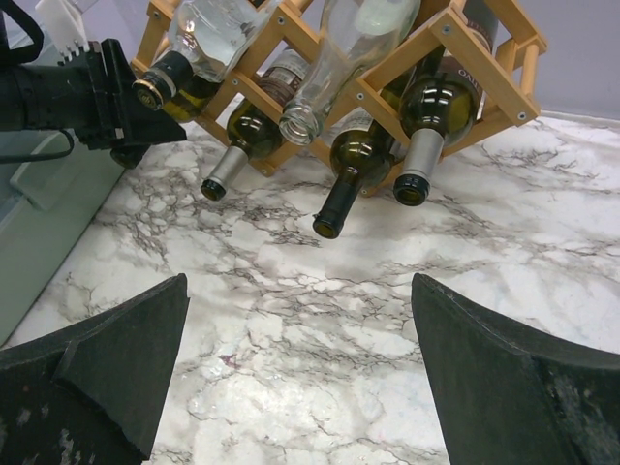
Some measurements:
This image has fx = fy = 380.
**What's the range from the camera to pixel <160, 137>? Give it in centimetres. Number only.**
42.2

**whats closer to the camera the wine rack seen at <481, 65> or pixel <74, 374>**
pixel <74, 374>

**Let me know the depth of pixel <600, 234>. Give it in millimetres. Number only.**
431

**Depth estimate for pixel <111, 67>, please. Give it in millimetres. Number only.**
363

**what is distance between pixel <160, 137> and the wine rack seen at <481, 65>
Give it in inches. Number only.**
13.0

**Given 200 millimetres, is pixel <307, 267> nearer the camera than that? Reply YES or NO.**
NO

